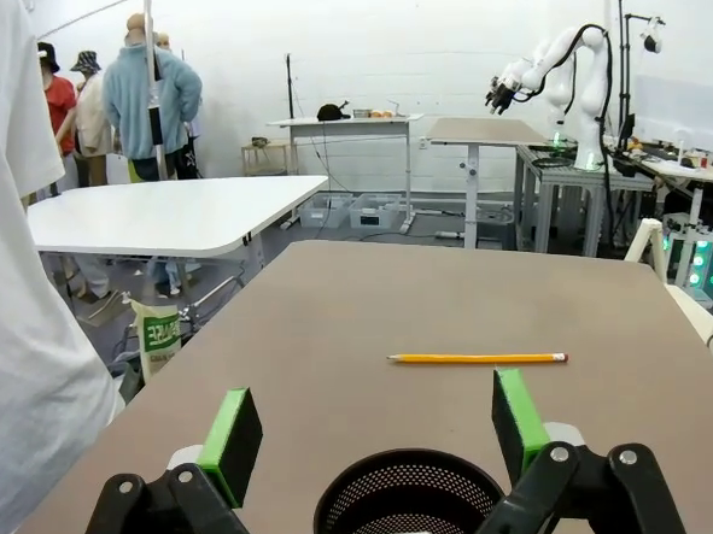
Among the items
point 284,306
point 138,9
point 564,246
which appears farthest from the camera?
point 138,9

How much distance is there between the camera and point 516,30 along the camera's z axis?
334.1 cm

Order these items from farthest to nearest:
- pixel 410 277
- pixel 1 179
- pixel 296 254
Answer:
1. pixel 296 254
2. pixel 410 277
3. pixel 1 179

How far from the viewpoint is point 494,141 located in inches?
77.71

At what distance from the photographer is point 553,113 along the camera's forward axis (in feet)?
8.568

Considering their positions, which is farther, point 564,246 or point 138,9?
point 138,9

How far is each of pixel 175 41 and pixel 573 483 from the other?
527.1cm

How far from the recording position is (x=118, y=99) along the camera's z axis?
7.197 feet

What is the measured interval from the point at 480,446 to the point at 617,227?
2279 millimetres

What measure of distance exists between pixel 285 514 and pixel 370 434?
99 millimetres

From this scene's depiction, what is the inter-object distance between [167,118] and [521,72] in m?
1.936

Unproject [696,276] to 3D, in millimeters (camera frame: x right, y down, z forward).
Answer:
(1944, 51, 1971)

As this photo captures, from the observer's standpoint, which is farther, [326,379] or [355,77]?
[355,77]

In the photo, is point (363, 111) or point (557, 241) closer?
point (557, 241)

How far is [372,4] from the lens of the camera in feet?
11.718

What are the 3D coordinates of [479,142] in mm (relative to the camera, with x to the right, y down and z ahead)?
(585, -595, 1977)

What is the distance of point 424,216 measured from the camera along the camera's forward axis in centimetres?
375.0

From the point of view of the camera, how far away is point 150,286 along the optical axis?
9.402 ft

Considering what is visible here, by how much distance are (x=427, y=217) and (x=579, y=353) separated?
3.351 meters

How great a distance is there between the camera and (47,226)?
3.367 feet

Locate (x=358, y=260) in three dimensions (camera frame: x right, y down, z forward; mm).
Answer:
(4, -9, 660)

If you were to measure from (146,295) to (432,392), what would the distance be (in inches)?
110.48

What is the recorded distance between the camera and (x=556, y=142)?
251.5 centimetres
